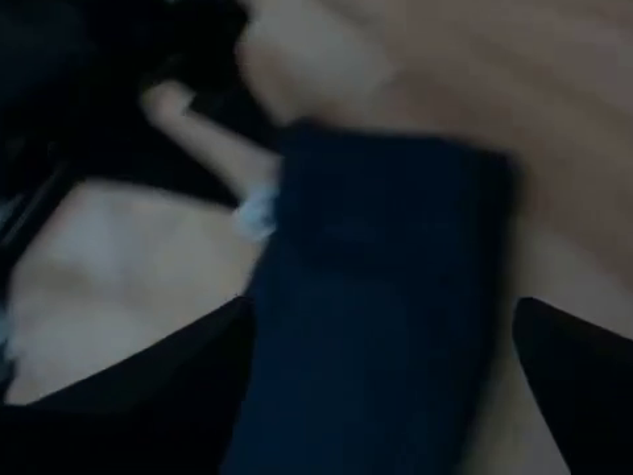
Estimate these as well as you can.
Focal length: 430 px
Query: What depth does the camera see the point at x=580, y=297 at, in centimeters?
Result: Depth: 15.6 cm.
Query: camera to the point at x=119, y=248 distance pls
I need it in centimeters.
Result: Maybe 40.7 cm.
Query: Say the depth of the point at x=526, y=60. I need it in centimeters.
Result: The point at x=526, y=60 sits about 20.5 cm away.
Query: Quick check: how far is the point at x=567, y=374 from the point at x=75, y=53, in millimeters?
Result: 219 mm
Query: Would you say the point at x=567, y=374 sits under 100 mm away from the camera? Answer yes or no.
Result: yes
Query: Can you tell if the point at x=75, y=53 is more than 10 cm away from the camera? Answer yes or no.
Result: yes
